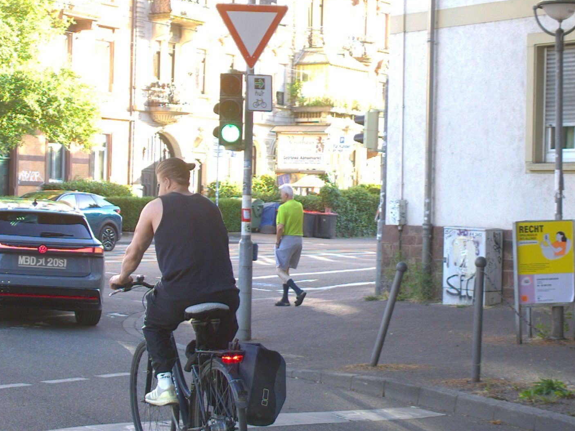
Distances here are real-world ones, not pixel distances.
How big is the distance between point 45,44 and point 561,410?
3602 cm

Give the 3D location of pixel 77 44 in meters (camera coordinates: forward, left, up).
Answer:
(54.31, 8.14, 6.59)

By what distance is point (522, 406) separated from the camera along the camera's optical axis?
1058 cm

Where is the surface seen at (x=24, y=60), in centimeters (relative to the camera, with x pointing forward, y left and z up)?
(4412, 832, 486)

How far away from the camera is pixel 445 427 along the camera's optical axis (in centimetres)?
1021

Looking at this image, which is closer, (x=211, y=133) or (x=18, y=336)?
(x=18, y=336)

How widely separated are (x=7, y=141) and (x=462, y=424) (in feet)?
117

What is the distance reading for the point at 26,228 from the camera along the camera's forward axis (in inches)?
655

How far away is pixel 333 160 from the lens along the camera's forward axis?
196ft

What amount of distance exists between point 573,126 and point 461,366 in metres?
6.20

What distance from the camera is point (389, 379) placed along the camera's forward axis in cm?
1211

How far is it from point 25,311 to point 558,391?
7.61m

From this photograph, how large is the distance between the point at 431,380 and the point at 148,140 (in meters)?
46.1

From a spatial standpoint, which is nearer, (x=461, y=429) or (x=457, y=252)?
(x=461, y=429)

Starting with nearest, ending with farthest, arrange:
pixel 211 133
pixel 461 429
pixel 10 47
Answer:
pixel 461 429 → pixel 10 47 → pixel 211 133

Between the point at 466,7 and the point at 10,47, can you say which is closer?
the point at 466,7

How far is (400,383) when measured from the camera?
38.5 ft

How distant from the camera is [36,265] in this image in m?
16.6

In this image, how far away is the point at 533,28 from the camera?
18517 mm

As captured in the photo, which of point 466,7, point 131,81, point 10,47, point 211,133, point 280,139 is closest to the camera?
point 466,7

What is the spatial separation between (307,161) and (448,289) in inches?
1611

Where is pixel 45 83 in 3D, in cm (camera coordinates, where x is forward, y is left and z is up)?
(4250, 737, 399)

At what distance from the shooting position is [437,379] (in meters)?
12.1
